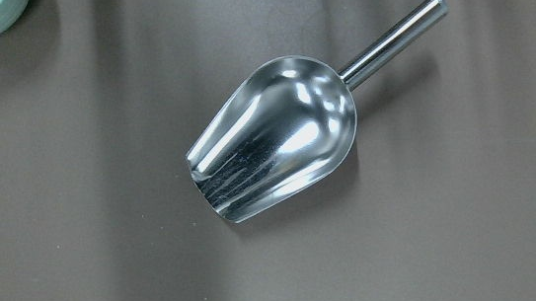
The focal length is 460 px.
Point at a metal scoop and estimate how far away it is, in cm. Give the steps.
Location: (277, 150)
Opposite edges: (281, 57), (355, 131)
Size in pixels = √((355 − 281)² + (131 − 57)²) = 105 px
Real size ≈ 7.9 cm
Distance = focal length × real size / size in pixels = 460 × 7.9 / 105 = 34.6 cm
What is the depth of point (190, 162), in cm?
36.7
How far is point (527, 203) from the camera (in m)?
0.380
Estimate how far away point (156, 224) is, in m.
0.378
